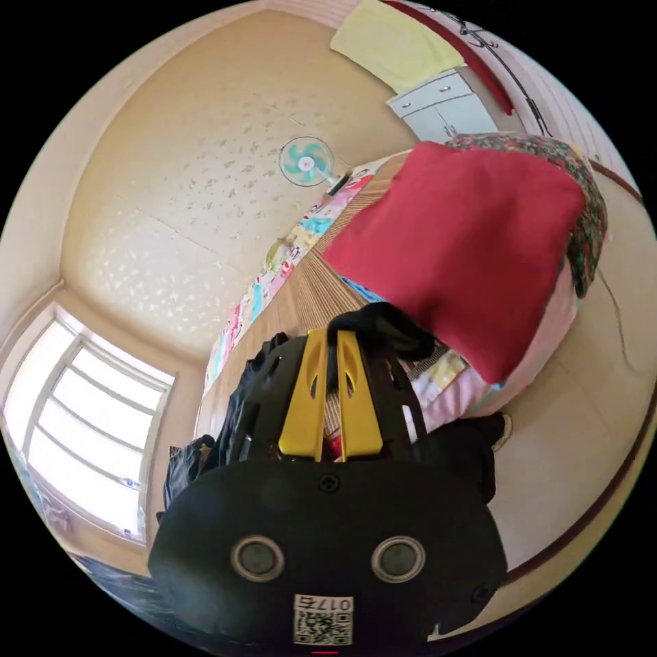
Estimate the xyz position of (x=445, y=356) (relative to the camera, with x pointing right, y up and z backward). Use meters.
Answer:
(0.198, -0.036, -0.282)

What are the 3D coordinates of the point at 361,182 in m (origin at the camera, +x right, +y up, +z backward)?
(0.222, 0.940, -0.963)

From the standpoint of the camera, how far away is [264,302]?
1.305 m

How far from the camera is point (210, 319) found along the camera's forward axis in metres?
2.045

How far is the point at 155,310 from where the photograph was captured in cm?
176.7

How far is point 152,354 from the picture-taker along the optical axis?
1896mm

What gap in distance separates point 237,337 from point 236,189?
135.9 centimetres

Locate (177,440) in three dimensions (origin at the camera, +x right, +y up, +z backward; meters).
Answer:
(-1.545, -1.100, -1.472)

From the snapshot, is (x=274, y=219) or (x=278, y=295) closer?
(x=278, y=295)

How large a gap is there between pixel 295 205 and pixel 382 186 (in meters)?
1.132

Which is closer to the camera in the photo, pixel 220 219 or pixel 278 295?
pixel 278 295

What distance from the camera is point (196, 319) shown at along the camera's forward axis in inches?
78.70

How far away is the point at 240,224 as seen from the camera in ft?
5.142

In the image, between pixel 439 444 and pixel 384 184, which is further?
pixel 384 184

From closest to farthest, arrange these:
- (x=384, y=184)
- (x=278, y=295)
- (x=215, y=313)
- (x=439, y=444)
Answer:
(x=439, y=444) < (x=384, y=184) < (x=278, y=295) < (x=215, y=313)

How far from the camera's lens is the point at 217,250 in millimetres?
1643

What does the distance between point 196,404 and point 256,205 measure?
2.256m

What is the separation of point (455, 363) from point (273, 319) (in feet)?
2.814

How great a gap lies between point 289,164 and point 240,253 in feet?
3.198

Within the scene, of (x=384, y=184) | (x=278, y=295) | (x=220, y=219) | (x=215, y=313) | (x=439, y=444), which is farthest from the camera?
(x=215, y=313)

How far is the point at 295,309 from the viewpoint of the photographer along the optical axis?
2.640ft

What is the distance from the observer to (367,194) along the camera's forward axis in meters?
0.832

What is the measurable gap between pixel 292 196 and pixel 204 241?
3.157 ft
